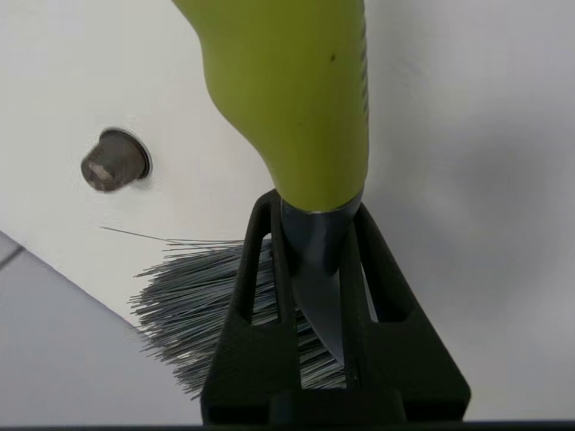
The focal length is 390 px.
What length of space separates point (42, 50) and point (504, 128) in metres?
0.231

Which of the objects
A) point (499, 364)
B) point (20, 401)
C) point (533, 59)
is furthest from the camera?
point (20, 401)

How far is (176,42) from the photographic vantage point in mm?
178

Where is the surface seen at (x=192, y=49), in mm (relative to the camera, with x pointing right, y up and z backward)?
(-44, 76, -177)

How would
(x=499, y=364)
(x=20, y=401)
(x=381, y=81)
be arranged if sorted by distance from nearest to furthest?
(x=381, y=81) < (x=499, y=364) < (x=20, y=401)

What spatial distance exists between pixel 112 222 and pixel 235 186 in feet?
0.409

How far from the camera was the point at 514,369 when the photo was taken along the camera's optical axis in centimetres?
24.1

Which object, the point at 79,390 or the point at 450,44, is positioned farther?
the point at 79,390

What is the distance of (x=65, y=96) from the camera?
223mm

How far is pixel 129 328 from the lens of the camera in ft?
1.242

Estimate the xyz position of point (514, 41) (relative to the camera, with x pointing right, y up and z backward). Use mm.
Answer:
(79, 60, -135)

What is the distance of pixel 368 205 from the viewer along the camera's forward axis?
0.655 ft

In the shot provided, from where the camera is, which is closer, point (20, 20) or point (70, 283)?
point (20, 20)

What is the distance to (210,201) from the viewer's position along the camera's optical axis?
23.8 cm

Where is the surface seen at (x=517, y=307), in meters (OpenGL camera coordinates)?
(0.125, -0.050, -0.210)

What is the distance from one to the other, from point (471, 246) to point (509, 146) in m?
0.057

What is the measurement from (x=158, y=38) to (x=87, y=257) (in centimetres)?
22.8

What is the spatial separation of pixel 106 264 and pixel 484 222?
29.5 cm

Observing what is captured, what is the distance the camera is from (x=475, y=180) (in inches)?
6.75

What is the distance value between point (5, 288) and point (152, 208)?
0.189 metres

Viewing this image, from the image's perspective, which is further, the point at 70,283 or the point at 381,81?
the point at 70,283

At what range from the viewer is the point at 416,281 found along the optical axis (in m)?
0.222

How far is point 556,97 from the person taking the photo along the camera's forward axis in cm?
14.1
